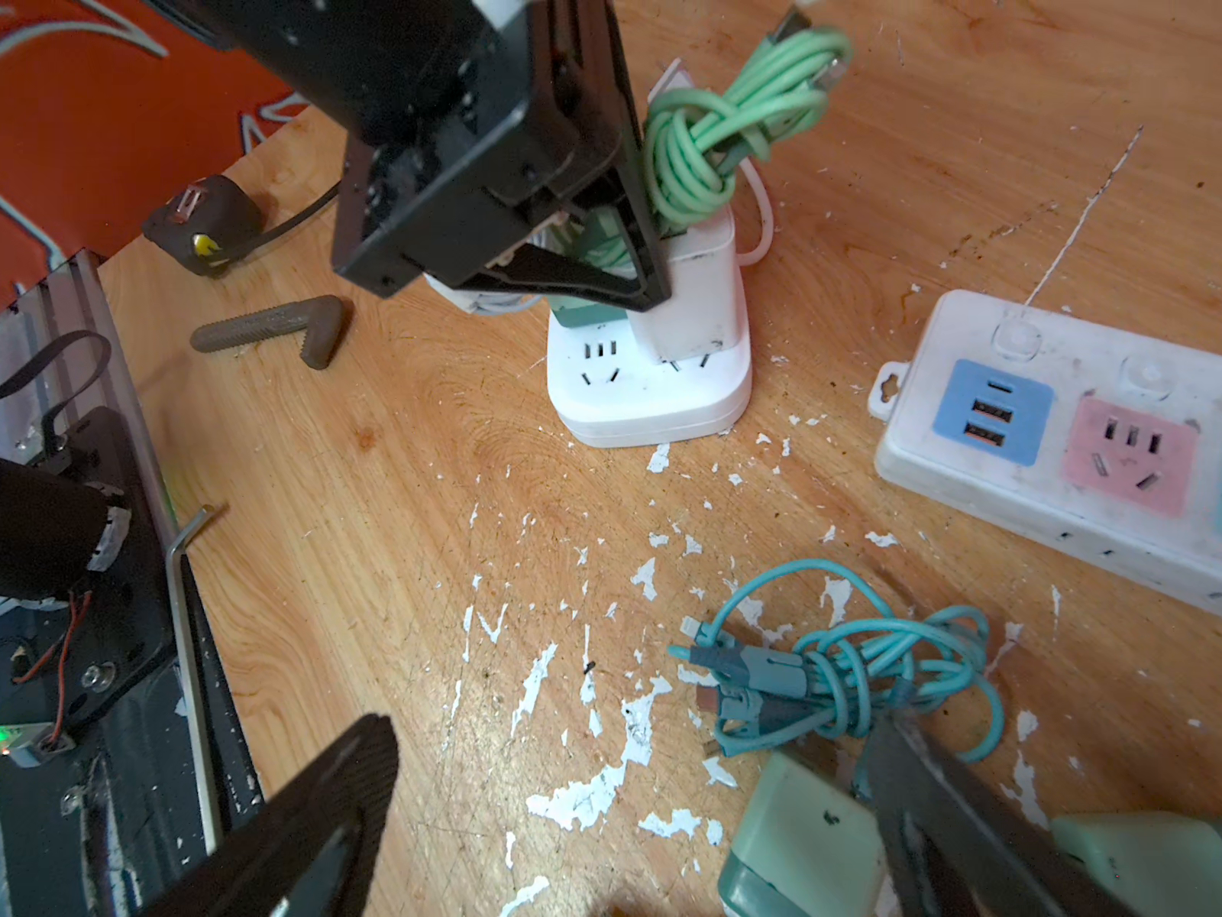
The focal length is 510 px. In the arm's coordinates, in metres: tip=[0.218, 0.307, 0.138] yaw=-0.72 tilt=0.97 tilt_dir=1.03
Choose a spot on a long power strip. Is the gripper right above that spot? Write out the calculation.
Long power strip: at (1186, 466)
Spot straight below the gripper: (705, 729)
Error right in the image ≈ 0.171 m
Error up in the image ≈ 0.073 m
Image right, in the arm's axes = (cos(yaw), sin(yaw)) = (cos(-0.72), sin(-0.72)) = (0.752, -0.659)
Image up, in the arm's axes = (-sin(yaw), cos(yaw)) = (0.659, 0.752)
Move = error right × image right + error up × image up = 0.171 × (0.752, -0.659) + 0.073 × (0.659, 0.752) = (0.177, -0.058) m
Goal = tip + move = (0.218, 0.307) + (0.177, -0.058) = (0.395, 0.249) m
Distance to move = √(0.177² + (-0.058)²) = 0.186 m
Lined up (within 0.02 m)? 0.186 ≥ 0.02, so no
